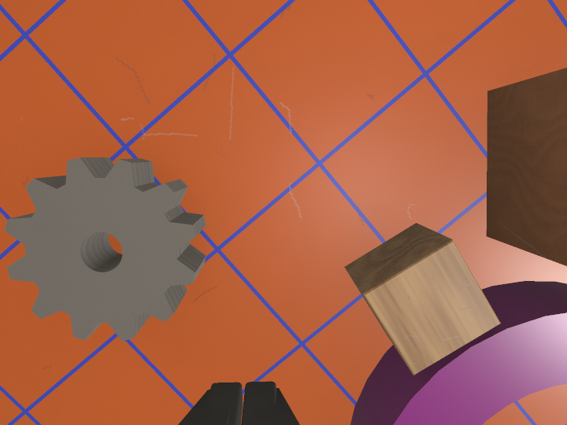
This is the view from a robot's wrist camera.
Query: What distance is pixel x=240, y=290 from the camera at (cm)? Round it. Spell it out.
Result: twelve centimetres
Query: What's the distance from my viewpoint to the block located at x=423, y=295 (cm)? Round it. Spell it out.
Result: ten centimetres
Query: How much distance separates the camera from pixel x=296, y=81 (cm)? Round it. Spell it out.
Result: twelve centimetres
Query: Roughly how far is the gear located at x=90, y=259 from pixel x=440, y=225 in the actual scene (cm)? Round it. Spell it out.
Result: ten centimetres
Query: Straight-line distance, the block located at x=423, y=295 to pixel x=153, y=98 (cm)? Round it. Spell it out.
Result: nine centimetres
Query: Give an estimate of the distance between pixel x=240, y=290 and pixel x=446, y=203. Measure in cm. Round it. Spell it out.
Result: seven centimetres
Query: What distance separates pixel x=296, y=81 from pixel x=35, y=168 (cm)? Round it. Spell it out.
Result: eight centimetres
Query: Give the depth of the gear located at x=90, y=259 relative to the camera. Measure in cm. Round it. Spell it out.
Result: eleven centimetres
